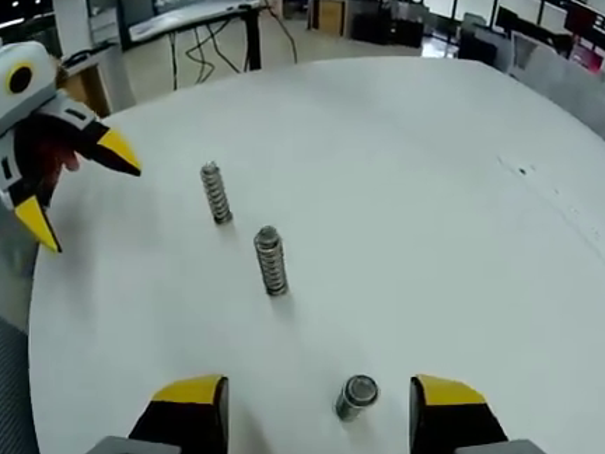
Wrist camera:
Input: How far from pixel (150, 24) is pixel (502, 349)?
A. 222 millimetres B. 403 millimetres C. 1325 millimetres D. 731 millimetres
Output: D
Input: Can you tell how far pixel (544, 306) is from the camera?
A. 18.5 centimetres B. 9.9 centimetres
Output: A
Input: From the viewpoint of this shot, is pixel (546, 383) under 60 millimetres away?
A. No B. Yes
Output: A
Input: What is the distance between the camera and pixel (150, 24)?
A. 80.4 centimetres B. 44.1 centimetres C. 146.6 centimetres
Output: B
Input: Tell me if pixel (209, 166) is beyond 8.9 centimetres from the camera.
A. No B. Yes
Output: B
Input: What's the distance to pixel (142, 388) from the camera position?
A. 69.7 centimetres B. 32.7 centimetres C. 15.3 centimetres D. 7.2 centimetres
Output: C
